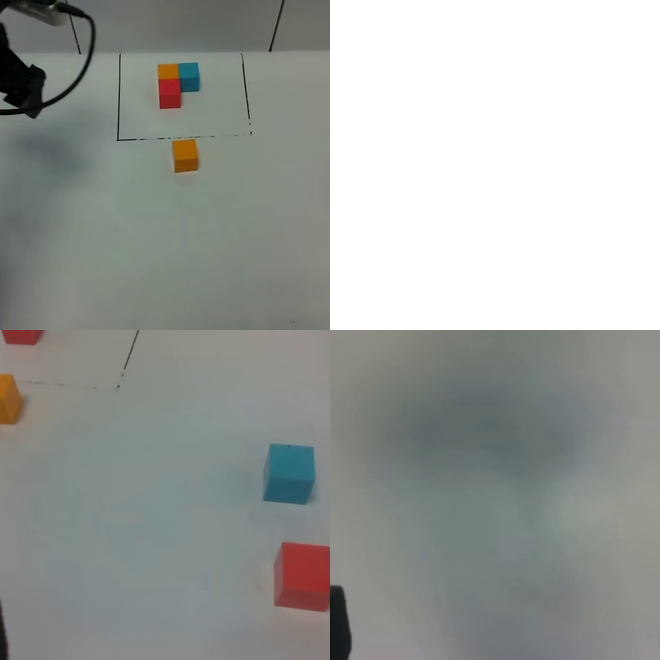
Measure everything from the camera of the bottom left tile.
how much further forward from the jaw tips to the blue cube near [289, 474]
About 0.271m.
How much more forward travel do the fingers need to be level with the red cube near [307, 575]?
About 0.186m.
How far is the red cube near [307, 575] laterally from where the fingertips are?
Right 0.120m.
The blue cube near [289, 474] right of the gripper? Answer yes or no.
Yes.
